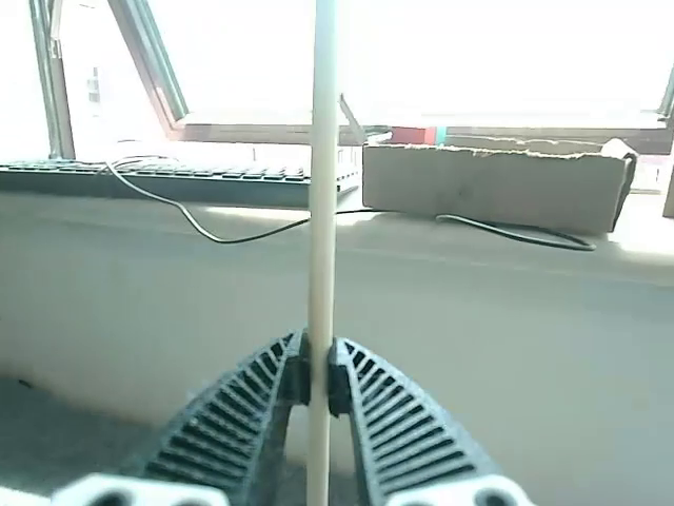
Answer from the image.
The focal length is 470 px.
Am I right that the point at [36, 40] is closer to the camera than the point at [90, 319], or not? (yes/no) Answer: No
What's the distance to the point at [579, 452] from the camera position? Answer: ~39.8cm
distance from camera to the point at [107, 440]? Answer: ~53.9cm
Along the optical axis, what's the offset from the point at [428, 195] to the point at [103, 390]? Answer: ~24.6cm
